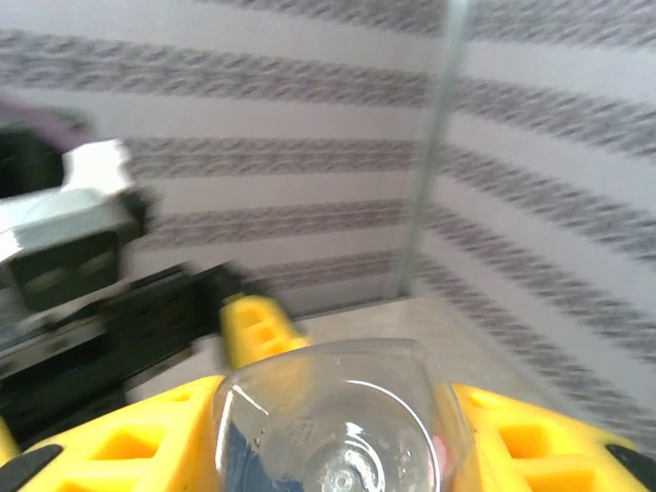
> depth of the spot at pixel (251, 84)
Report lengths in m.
0.670
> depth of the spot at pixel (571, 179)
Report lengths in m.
0.645
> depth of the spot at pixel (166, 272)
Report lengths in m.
0.215
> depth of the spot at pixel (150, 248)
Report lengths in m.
0.717
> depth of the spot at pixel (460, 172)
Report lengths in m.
0.847
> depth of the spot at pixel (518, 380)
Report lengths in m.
0.762
